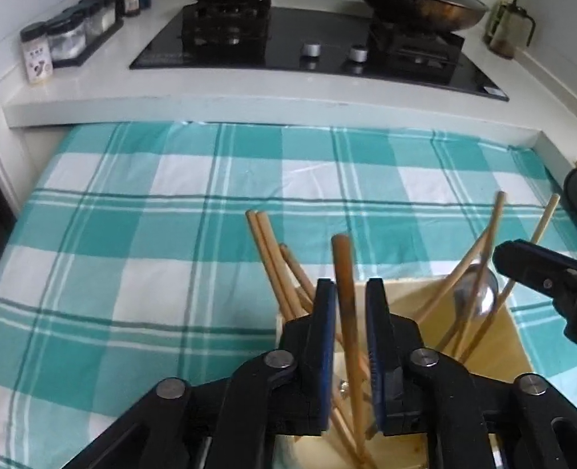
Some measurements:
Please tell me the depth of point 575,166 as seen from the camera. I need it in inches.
17.8 in
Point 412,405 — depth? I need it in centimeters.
7.0 cm
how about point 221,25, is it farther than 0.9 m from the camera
no
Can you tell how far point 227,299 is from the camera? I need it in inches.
13.6 in
